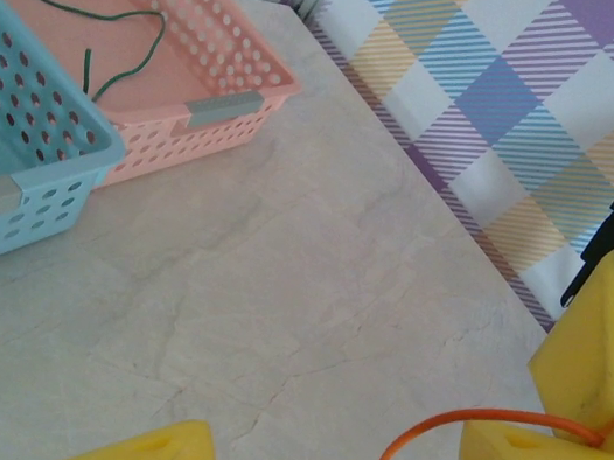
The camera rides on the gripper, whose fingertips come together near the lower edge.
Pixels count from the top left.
The sideways and vertical offset from the gripper's axis to the pink basket at column 214, row 82 is 11.7 cm to the left and 4.2 cm up.
Taken left-right from the claw, the blue basket at column 42, row 146 is located 18.0 cm to the left.
The pink basket at column 214, row 82 has a depth from the camera of 45.1 cm.
Depth-wise, along the approach, the blue basket at column 42, row 146 lies in front of the fingers by 21.8 cm.
